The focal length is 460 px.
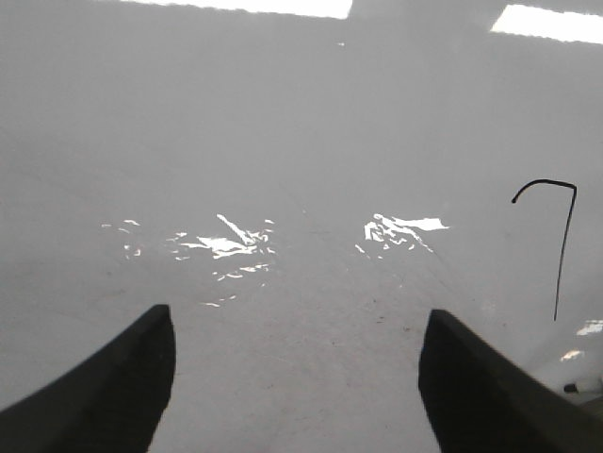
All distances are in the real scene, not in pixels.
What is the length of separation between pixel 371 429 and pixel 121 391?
21.2cm

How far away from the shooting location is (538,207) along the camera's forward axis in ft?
1.024

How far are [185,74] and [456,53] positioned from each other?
0.543 feet

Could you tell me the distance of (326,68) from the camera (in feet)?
0.819

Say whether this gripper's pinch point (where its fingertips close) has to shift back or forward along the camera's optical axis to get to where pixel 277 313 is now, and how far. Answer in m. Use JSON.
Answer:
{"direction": "forward", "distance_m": 0.122}

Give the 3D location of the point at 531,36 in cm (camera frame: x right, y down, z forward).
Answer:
(15.2, -11.3, 31.0)

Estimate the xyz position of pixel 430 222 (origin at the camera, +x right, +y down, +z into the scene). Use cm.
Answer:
(7.6, 0.9, 27.6)

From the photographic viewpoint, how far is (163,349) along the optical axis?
0.325 ft

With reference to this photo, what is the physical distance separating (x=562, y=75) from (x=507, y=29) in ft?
0.183

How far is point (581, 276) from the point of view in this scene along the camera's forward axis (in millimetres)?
329

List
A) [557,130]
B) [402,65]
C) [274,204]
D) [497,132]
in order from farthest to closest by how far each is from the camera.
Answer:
[557,130], [497,132], [402,65], [274,204]

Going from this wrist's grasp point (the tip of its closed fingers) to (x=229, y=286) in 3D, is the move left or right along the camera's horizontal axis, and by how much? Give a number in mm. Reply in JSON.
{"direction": "left", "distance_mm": 35}

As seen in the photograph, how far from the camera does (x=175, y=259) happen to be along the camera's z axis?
0.219 metres

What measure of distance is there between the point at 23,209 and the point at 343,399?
18.1cm

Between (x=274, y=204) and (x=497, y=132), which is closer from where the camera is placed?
(x=274, y=204)

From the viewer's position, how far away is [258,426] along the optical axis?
233 mm

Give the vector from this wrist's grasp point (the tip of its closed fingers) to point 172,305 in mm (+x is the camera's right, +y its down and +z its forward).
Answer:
(-60, 13, 102)

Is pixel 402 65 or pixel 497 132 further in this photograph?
pixel 497 132

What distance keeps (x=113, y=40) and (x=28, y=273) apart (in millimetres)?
106

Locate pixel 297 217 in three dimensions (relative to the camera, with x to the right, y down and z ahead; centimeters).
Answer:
(-0.3, 0.5, 24.4)

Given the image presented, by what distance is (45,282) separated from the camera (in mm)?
197

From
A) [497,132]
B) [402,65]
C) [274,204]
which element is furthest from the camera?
[497,132]

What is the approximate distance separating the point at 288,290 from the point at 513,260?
15.6cm

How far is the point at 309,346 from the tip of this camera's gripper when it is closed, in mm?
135

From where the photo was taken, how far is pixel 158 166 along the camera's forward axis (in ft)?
0.707

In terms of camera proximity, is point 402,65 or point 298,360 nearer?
point 298,360

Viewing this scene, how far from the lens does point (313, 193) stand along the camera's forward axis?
248 millimetres
